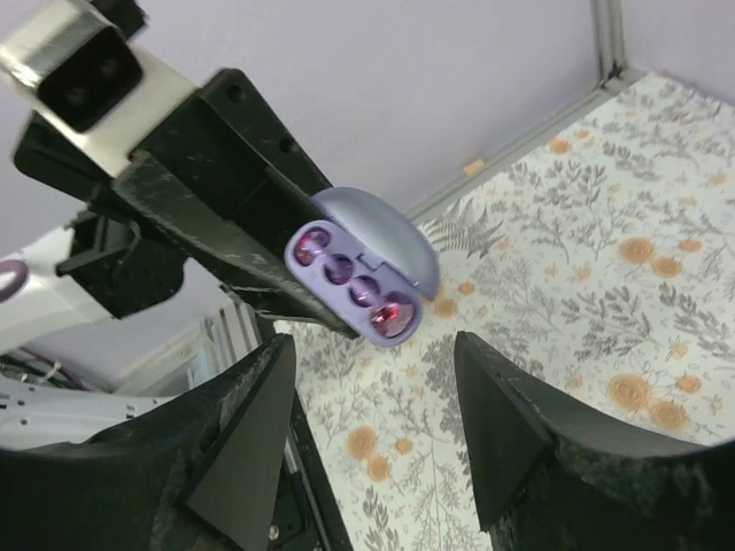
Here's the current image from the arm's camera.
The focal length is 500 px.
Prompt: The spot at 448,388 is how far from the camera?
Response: Around 59.1 cm

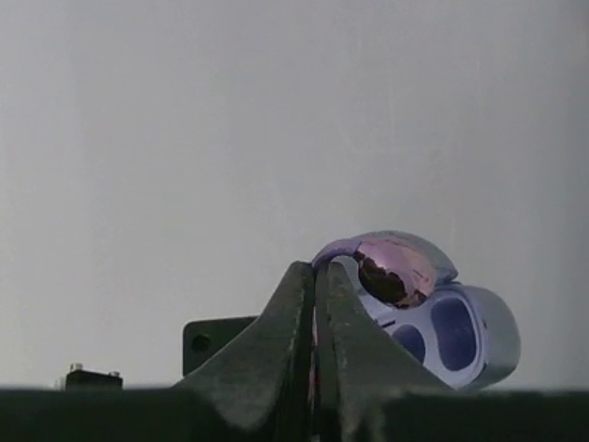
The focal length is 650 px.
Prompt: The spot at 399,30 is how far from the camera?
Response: Around 66.1 cm

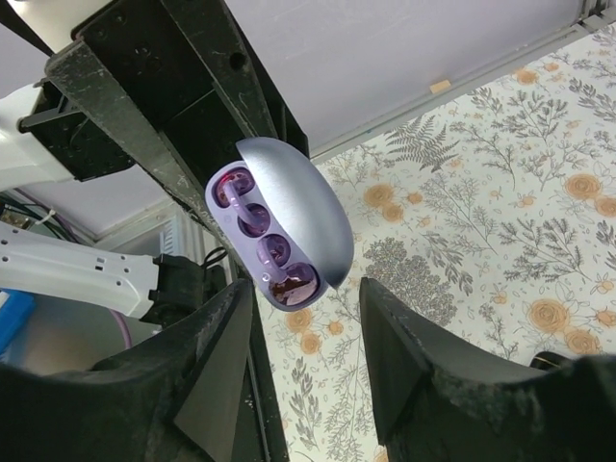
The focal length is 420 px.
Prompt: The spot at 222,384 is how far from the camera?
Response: Around 10.3 cm

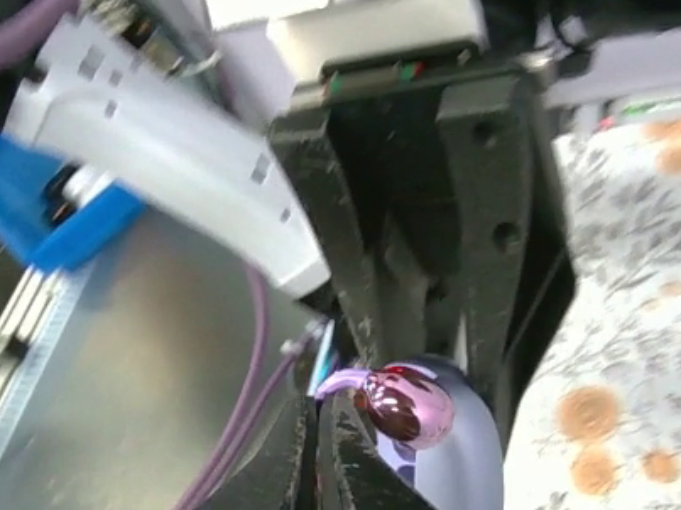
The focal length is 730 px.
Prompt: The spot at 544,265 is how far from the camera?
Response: Around 24.5 cm

